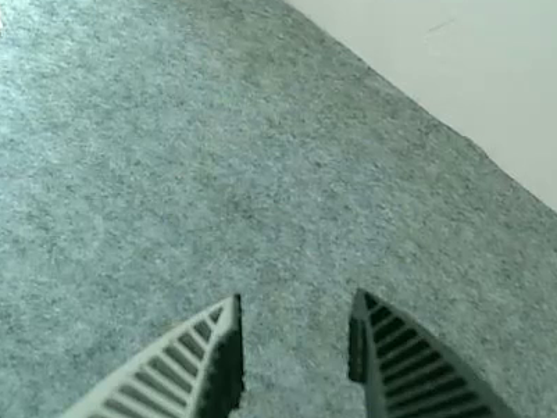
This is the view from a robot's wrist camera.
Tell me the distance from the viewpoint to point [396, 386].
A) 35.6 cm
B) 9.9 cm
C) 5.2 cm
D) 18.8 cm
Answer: B
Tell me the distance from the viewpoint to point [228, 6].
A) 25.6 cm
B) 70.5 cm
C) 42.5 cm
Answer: C
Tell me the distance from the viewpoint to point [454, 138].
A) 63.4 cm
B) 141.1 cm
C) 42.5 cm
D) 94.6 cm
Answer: C
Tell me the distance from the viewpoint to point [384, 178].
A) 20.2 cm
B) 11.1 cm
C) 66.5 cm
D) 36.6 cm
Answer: D
